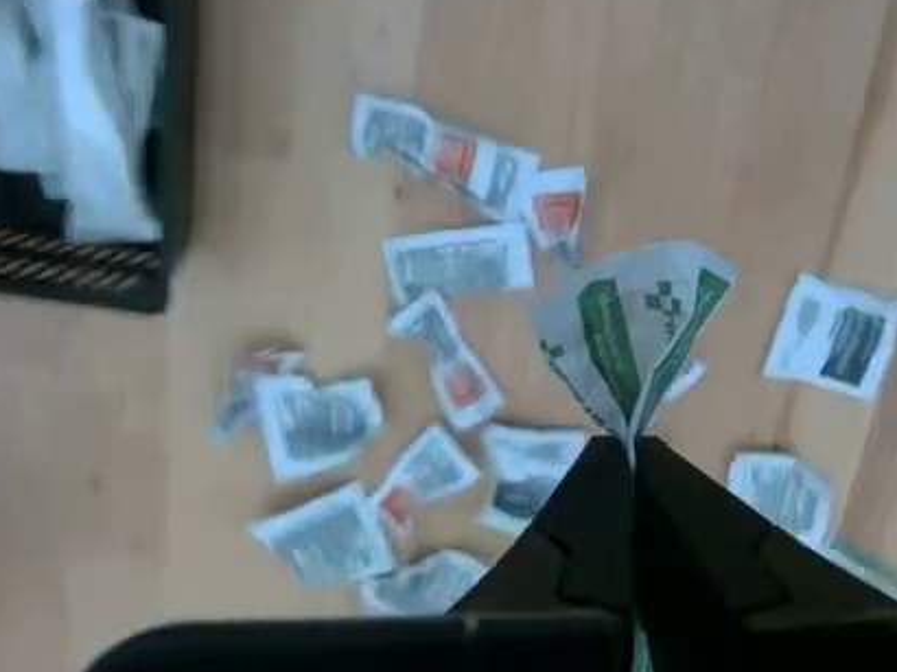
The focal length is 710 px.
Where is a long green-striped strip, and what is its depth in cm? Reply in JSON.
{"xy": [600, 300], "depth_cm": 11.7}
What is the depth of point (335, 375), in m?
0.32
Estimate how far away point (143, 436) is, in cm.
32.1
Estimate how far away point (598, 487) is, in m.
0.09
